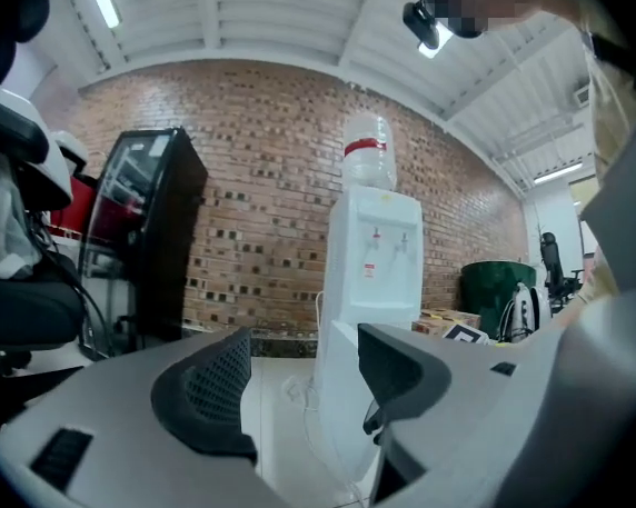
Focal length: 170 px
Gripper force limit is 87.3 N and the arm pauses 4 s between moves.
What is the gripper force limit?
The gripper force limit is 87.3 N.
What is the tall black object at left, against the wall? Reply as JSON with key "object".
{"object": "glass-door cabinet or fridge"}
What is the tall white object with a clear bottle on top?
It is a water dispenser.
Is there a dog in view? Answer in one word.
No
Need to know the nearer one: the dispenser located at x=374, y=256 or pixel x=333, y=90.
the dispenser located at x=374, y=256
